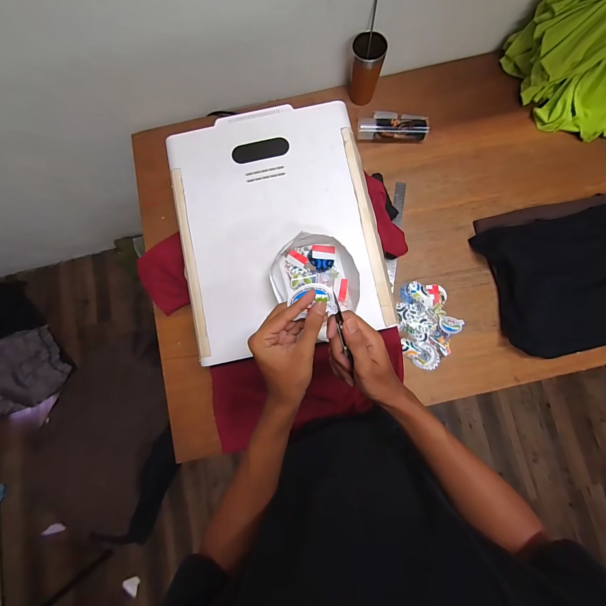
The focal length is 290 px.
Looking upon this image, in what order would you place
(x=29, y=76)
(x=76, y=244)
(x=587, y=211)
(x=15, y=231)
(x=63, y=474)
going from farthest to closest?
(x=76, y=244)
(x=15, y=231)
(x=29, y=76)
(x=63, y=474)
(x=587, y=211)

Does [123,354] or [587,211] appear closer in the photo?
[587,211]

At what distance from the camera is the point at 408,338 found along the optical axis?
2.432ft

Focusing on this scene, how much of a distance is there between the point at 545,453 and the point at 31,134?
277.6cm

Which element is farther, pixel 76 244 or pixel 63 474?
pixel 76 244

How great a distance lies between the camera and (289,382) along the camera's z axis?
345mm

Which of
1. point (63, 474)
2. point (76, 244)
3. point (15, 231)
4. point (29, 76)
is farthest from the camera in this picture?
point (76, 244)

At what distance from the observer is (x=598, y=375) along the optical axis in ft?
4.87

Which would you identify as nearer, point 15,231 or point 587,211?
point 587,211

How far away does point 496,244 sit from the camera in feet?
2.39

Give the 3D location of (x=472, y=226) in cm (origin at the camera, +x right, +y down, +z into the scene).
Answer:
(44.7, -20.1, 76.0)

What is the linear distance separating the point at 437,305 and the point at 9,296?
2.19 m

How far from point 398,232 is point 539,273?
13.92 inches

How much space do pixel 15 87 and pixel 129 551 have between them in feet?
6.96

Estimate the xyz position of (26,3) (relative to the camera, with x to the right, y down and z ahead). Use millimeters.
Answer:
(-1031, -1120, 1076)

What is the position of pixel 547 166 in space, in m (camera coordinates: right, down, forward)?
(0.657, -0.366, 0.767)

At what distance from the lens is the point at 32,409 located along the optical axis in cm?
161.7

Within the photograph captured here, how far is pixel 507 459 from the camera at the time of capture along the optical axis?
4.806 feet

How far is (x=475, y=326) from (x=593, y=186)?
0.49 m

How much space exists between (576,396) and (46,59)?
2.84 metres

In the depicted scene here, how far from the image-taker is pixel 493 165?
77.1cm

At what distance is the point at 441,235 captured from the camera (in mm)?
765

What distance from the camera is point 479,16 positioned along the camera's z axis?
74.1cm
